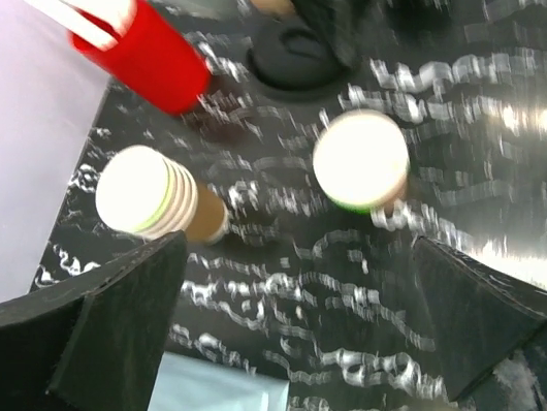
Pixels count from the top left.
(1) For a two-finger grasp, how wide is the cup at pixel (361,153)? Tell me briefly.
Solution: Around 91 millimeters, I'd say.
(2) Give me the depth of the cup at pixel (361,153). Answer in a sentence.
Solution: I'd estimate 375 millimeters.
